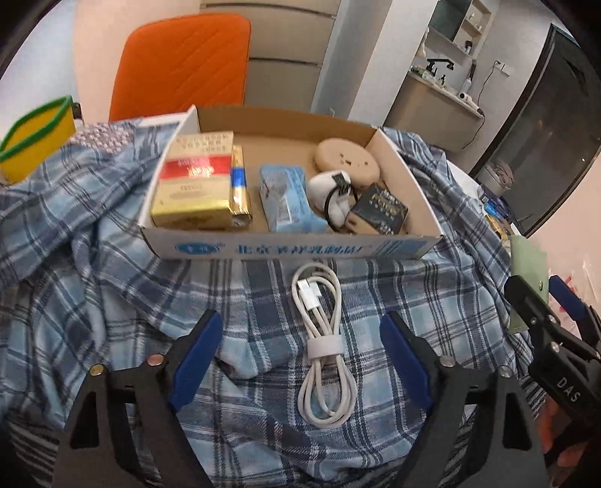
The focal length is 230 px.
How far is point (170, 223) from me, looking through this camera?
[A] 3 inches [B] 5 inches [C] 2 inches [D] 9 inches
B
Estimate the distance from the camera to point (372, 257).
[A] 12 inches [B] 7 inches
B
Point (356, 183) — depth?
[A] 9 inches [B] 14 inches
A
